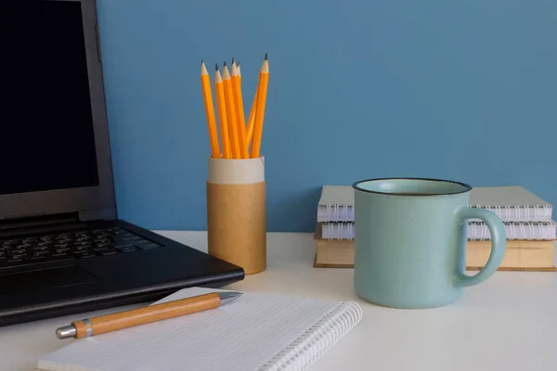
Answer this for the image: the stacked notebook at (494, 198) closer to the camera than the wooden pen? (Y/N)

N.

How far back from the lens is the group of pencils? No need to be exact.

82 centimetres.

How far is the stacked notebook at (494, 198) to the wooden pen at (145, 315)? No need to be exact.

36 centimetres.

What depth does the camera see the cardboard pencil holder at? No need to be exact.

83 centimetres.

